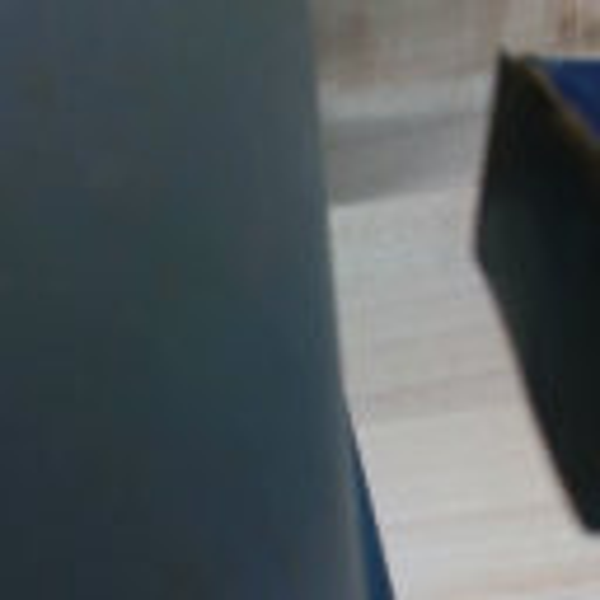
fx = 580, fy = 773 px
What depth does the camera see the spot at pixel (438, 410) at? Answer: about 0.148 meters
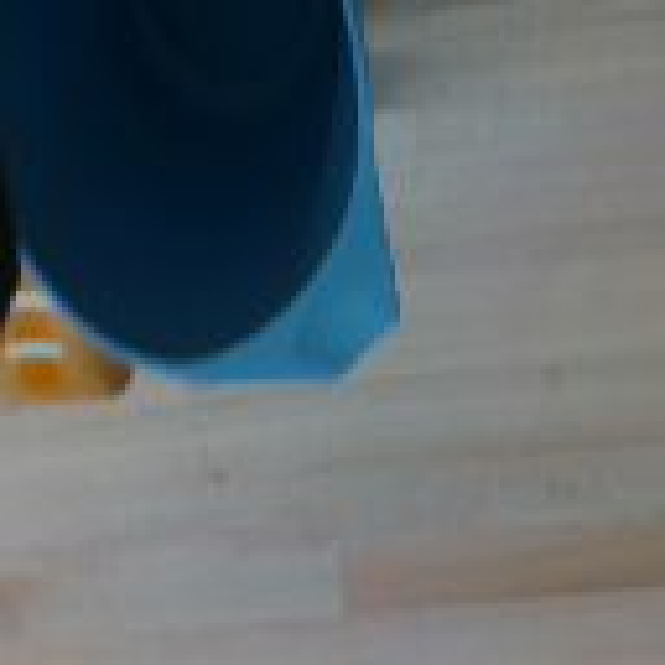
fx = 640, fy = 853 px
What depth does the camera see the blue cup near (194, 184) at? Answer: about 0.186 meters
